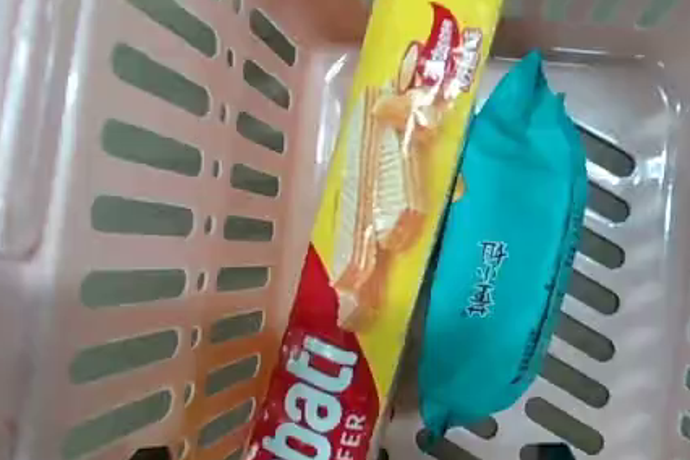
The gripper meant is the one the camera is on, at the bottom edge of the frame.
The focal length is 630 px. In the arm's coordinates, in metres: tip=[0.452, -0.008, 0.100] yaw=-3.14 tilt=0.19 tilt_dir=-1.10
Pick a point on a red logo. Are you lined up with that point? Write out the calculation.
Red logo: pixel (308, 447)
Spot straight below the gripper: (361, 448)
Error right in the image ≈ -0.013 m
Error up in the image ≈ 0.000 m
Image right, in the arm's axes = (cos(yaw), sin(yaw)) = (cos(-3.14), sin(-3.14)) = (-1.000, -0.002)
Image up, in the arm's axes = (-sin(yaw), cos(yaw)) = (0.002, -1.000)
Move = error right * image right + error up * image up = -0.013 * (-1.000, -0.002) + 0.000 * (0.002, -1.000) = (0.013, 0.000) m
Target = tip + move = (0.452, -0.008) + (0.013, 0.000) = (0.465, -0.008) m
Distance to move = sqrt(0.013^2 + 0.000^2) = 0.013 m
Lined up (within 0.02 m)? 0.013 < 0.02, so yes
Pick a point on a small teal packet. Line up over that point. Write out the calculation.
Small teal packet: pixel (504, 268)
Spot straight below the gripper: (361, 448)
Error right in the image ≈ 0.040 m
Error up in the image ≈ 0.045 m
Image right, in the arm's axes = (cos(yaw), sin(yaw)) = (cos(-3.14), sin(-3.14)) = (-1.000, -0.002)
Image up, in the arm's axes = (-sin(yaw), cos(yaw)) = (0.002, -1.000)
Move = error right * image right + error up * image up = 0.040 * (-1.000, -0.002) + 0.045 * (0.002, -1.000) = (-0.040, -0.045) m
Target = tip + move = (0.452, -0.008) + (-0.040, -0.045) = (0.412, -0.053) m
Distance to move = sqrt((-0.040)^2 + (-0.045)^2) = 0.060 m
Already lined up (within 0.02 m)? 0.060 >= 0.02, so no
